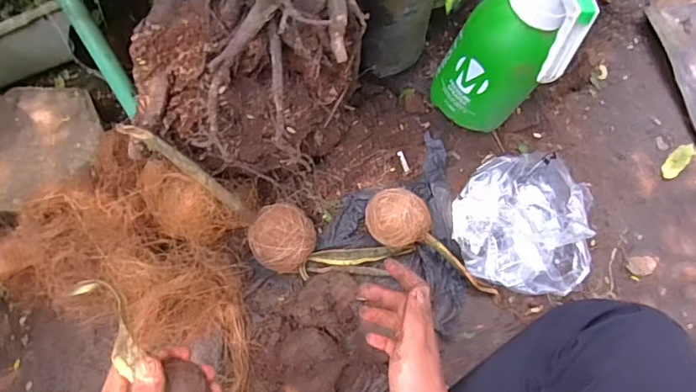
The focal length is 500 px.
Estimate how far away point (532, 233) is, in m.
0.67
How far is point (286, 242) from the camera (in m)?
0.62
